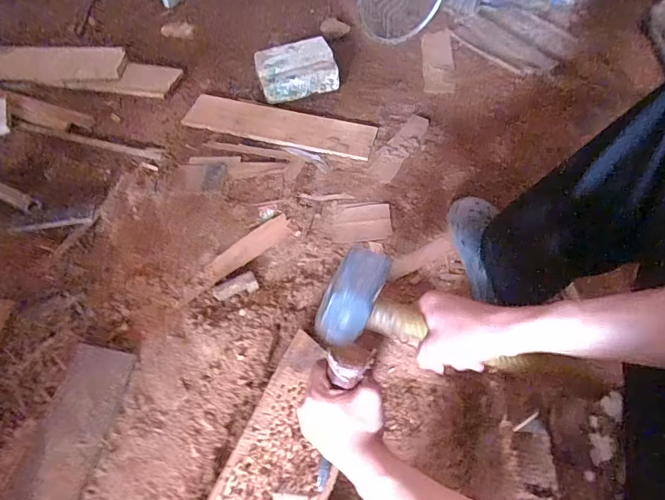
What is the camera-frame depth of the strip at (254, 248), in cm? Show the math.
Opposite edges: (207, 274), (289, 221)
Actual size parallel to the image plane ≈ 17.5 cm
Size in the image = √((289 - 207)² + (274 - 221)²) = 98 px
Focal length ≈ 430 px
Distance = focal length × actual size / size in the image = 430 × 17.5 / 98 = 76.8 cm
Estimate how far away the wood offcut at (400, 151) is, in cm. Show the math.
Opposite edges: (422, 116), (374, 179)
Actual size parallel to the image plane ≈ 16.4 cm
Size in the image = √((422 - 374)² + (179 - 116)²) = 79 px
Distance = focal length × actual size / size in the image = 430 × 16.4 / 79 = 89.3 cm
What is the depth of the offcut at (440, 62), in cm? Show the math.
Opposite edges: (436, 31), (441, 94)
Actual size parallel to the image plane ≈ 15.3 cm
Size in the image = √((441 - 436)² + (94 - 31)²) = 63 px
Distance = focal length × actual size / size in the image = 430 × 15.3 / 63 = 104.4 cm
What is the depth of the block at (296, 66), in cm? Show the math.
Opposite edges: (258, 80), (335, 61)
Actual size parallel to the image plane ≈ 18.1 cm
Size in the image = √((335 - 258)² + (80 - 61)²) = 79 px
Distance = focal length × actual size / size in the image = 430 × 18.1 / 79 = 98.5 cm
